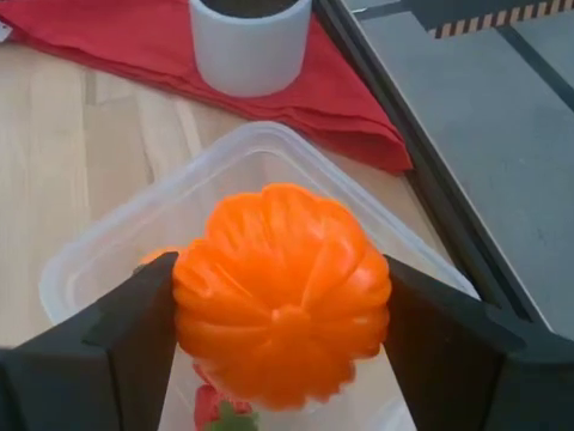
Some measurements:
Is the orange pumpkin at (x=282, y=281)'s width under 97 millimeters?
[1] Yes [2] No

[1] Yes

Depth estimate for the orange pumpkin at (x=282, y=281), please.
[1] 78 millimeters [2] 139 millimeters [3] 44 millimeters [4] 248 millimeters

[1] 78 millimeters

